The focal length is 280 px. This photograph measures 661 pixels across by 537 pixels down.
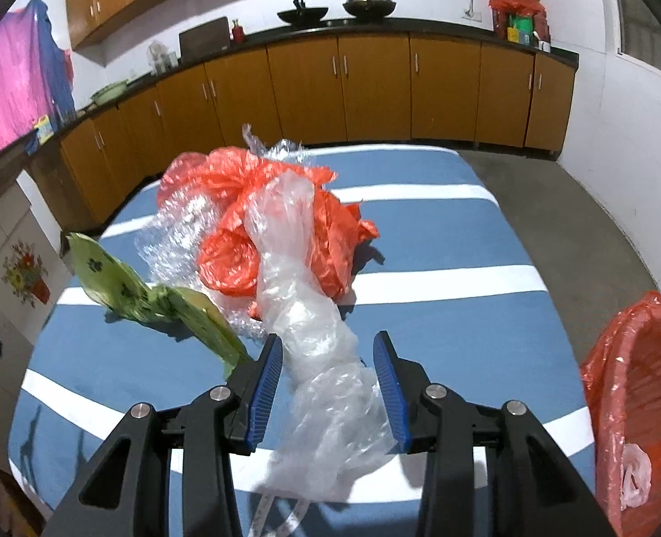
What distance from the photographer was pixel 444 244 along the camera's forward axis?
0.735ft

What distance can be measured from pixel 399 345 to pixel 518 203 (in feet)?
4.247

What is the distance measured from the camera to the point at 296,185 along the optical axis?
15.1 cm

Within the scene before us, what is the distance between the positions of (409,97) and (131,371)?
64.00 inches

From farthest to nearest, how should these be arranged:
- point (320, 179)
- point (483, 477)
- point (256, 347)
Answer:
point (320, 179) → point (256, 347) → point (483, 477)

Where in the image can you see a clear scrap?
(634, 477)

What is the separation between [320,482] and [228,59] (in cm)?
171.1

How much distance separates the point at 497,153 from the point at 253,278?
1840mm

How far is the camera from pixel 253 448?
62mm

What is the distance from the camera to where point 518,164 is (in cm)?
133.0

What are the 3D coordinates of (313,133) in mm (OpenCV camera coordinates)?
(-101, -789, 1483)

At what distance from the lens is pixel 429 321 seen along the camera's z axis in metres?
0.175

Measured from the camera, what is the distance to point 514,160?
1.373 meters

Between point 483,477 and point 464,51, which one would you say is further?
point 464,51

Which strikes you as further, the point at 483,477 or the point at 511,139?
the point at 511,139

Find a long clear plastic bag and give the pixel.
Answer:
(311, 320)

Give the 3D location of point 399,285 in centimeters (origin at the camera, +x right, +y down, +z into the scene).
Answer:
(5.1, 1.2, 19.9)

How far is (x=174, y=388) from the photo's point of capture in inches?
6.15

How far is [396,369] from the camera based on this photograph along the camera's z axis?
88mm

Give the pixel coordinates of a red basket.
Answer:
(634, 383)
